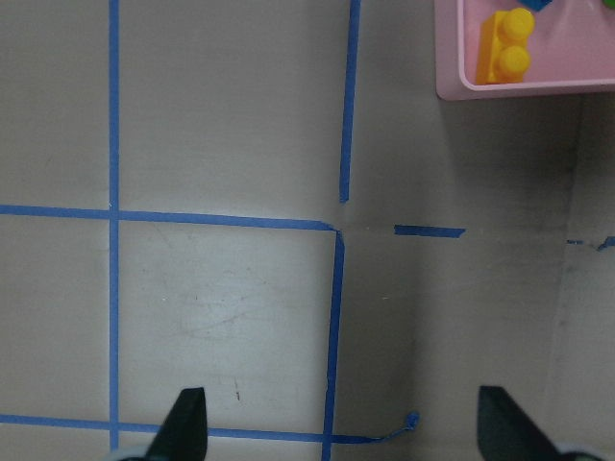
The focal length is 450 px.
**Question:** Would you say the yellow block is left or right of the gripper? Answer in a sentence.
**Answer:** Compared with the jaws, the yellow block is off to the right.

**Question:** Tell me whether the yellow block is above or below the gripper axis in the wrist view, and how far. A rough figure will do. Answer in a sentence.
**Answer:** The vertical component of the yellow block's offset from the gripper axis, in the wrist image, is 182 mm up.

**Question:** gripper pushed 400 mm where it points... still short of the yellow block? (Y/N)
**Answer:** N

